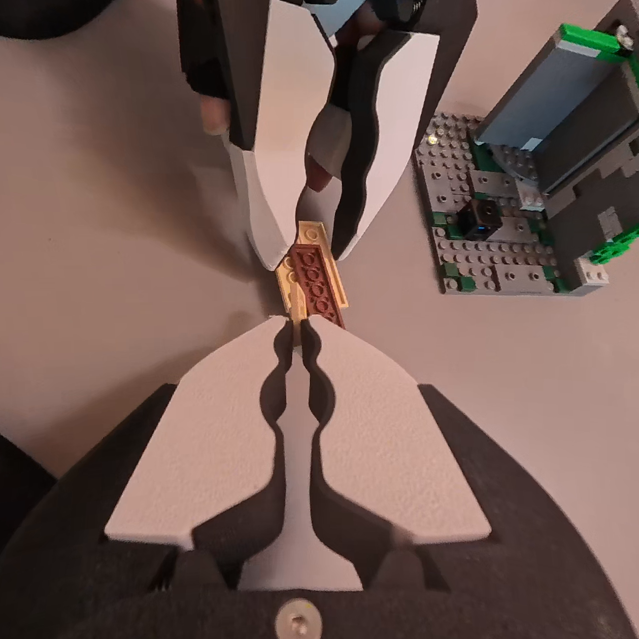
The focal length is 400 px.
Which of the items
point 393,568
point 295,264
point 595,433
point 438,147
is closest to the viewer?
point 393,568

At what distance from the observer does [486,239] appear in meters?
0.236

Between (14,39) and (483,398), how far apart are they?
30.0 cm

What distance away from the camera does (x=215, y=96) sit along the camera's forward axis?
142 mm

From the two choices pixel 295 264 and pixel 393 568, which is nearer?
pixel 393 568

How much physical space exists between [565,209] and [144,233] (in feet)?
0.767

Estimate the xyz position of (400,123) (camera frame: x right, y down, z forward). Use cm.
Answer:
(3.1, -7.7, 16.5)

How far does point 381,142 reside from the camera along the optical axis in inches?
6.48

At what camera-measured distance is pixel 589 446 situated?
0.691 ft

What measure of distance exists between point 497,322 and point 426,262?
2.01 inches

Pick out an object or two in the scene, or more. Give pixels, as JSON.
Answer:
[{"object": "thin tan strip", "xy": [297, 318]}]

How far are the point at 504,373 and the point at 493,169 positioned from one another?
0.131 metres

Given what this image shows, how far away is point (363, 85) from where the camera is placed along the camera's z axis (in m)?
0.155

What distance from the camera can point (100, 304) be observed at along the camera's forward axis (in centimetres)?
16.7

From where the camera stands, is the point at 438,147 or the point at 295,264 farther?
the point at 438,147

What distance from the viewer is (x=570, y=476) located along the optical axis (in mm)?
201

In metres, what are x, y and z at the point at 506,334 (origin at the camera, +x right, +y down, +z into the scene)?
(0.102, 0.009, 0.223)

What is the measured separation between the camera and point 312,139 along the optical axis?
20.0 cm
